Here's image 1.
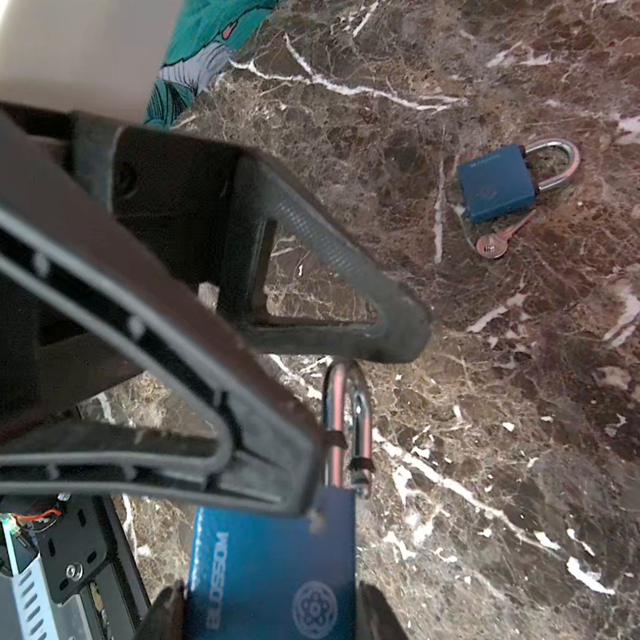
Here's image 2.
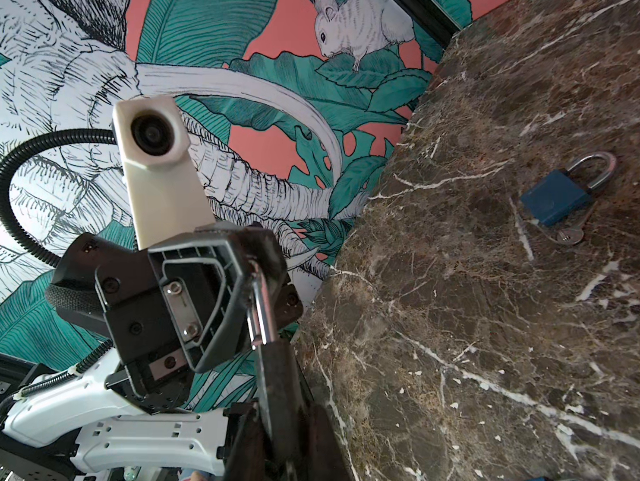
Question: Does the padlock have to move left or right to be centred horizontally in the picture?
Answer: left

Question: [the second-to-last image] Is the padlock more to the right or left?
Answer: right

